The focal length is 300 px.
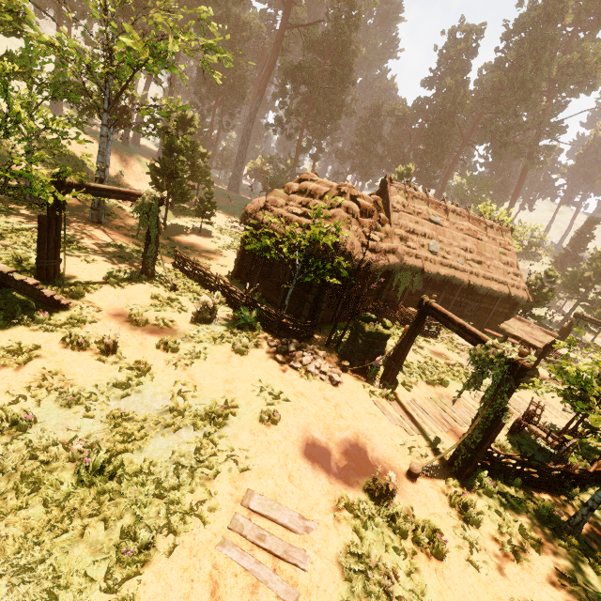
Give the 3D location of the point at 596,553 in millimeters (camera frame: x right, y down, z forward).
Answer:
(6778, 5790, 6875)

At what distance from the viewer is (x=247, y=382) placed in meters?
8.73

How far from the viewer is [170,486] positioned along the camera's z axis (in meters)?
5.28

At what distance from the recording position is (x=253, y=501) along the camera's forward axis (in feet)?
18.2

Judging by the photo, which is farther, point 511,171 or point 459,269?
point 511,171

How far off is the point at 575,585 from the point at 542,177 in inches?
3794

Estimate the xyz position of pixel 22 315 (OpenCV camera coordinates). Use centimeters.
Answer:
(-720, 38, 777)

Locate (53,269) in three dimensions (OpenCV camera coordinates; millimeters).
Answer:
(-8305, -1024, 10086)

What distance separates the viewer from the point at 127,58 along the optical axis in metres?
12.0

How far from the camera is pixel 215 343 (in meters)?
10.1

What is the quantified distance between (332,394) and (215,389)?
370 cm

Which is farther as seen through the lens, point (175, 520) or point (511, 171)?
point (511, 171)

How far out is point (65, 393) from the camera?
627cm

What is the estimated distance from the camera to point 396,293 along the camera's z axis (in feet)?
63.3

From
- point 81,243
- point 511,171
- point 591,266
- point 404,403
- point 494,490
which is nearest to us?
point 494,490

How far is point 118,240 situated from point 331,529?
16.9 m

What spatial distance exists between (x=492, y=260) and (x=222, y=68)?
168 ft

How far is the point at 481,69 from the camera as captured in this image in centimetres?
5716

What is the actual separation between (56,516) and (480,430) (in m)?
8.76

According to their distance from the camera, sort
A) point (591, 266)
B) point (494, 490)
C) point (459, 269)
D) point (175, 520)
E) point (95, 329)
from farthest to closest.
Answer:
1. point (591, 266)
2. point (459, 269)
3. point (95, 329)
4. point (494, 490)
5. point (175, 520)

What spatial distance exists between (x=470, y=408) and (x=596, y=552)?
4929 millimetres

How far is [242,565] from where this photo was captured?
15.2 feet

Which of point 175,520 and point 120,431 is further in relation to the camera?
point 120,431
